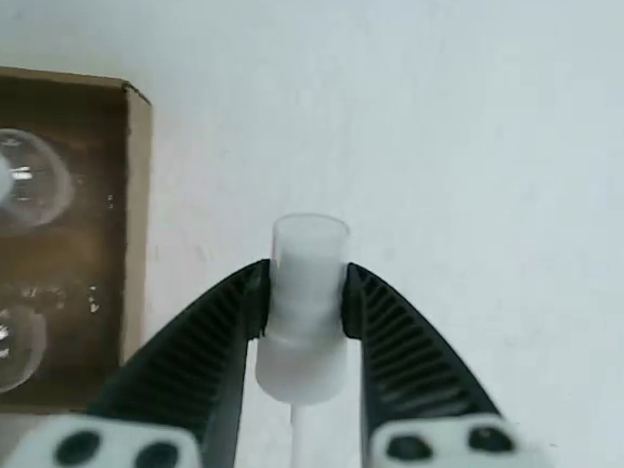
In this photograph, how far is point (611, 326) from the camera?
0.972 feet

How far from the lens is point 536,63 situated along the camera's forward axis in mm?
286

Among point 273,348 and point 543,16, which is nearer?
point 273,348

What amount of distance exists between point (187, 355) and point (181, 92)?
0.20 m

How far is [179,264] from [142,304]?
29 mm

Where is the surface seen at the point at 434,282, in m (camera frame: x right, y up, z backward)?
(0.073, -0.028, -0.287)

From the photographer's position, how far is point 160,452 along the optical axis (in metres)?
0.07

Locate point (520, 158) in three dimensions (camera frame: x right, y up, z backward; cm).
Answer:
(12.4, 4.5, -28.8)

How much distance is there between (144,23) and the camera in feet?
0.88

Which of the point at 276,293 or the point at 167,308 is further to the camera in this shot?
the point at 167,308

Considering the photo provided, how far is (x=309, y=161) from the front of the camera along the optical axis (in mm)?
278

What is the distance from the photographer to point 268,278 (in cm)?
13.7

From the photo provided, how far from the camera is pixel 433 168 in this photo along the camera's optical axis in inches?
11.18

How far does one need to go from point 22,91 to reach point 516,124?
26.9cm

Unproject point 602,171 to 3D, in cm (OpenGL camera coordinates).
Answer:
(17.6, 3.8, -29.3)

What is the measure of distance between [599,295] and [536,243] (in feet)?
0.17

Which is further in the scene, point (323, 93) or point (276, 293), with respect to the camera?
point (323, 93)

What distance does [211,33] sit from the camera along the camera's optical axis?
0.27m

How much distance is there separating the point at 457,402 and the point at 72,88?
0.772ft

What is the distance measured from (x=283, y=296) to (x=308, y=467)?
0.19 m

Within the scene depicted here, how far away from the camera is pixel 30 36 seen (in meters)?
0.26
